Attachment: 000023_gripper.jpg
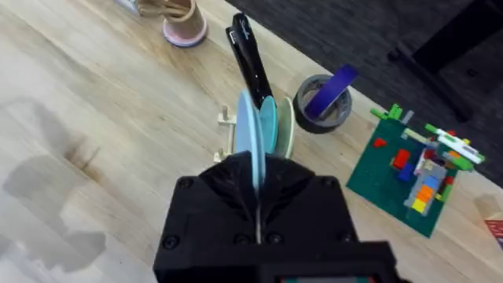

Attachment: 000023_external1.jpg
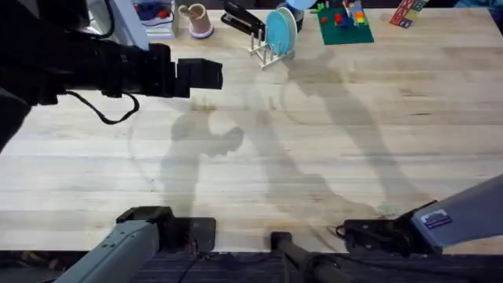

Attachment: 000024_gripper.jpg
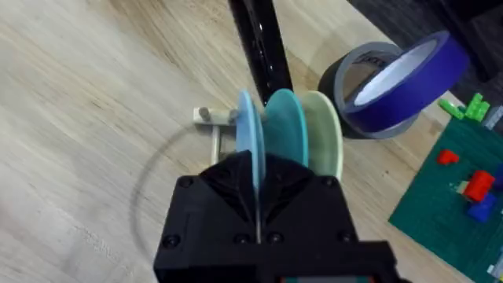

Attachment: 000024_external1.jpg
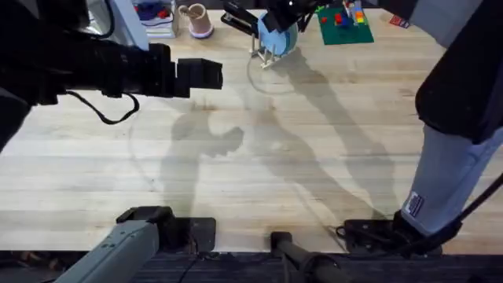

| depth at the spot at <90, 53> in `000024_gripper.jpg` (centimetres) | 29 |
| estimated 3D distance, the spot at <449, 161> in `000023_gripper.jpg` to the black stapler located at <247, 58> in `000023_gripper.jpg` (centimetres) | 34 |
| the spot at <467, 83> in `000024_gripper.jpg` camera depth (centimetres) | 129 |
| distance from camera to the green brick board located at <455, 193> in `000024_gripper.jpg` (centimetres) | 33 |
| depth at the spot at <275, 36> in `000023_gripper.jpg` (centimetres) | 56 |
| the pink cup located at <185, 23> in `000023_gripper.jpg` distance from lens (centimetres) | 48 |
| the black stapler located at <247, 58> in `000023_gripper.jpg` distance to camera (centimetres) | 48 |
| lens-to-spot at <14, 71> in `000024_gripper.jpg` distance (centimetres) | 28 |
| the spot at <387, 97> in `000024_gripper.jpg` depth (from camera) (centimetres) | 21 |
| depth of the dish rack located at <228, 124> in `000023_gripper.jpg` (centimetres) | 49 |
